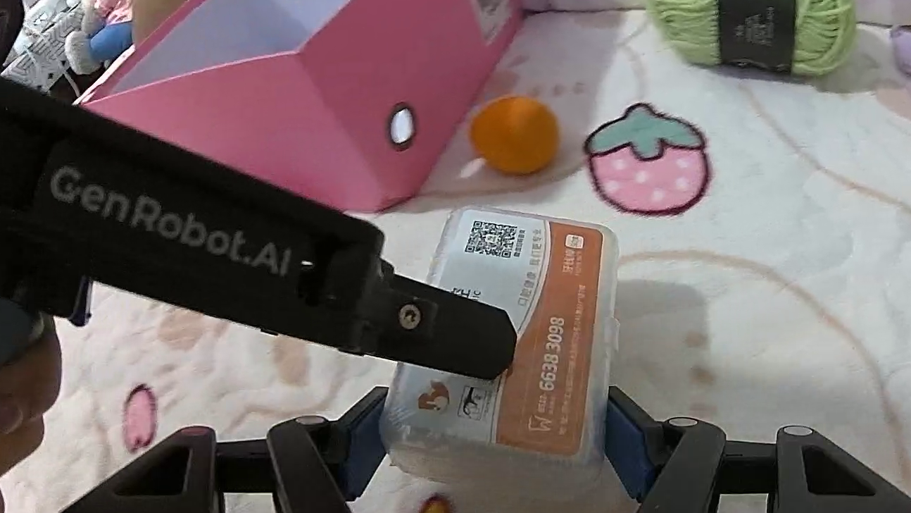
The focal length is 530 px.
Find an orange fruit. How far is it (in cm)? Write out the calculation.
Position in the image: (514, 133)
Edge pixels: (514, 96), (514, 174)
Size in the image = 174 - 96 = 78 px
Real size ≈ 3.9 cm
Distance from the camera = focal length * real size / size in the image = 530 * 3.9 / 78 = 26.5 cm
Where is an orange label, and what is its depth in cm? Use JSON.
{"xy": [541, 416], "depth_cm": 12.3}
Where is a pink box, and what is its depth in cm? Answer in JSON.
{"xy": [326, 69], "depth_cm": 20.8}
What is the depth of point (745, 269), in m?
0.192
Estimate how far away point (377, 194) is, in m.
0.267
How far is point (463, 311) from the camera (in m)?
0.116
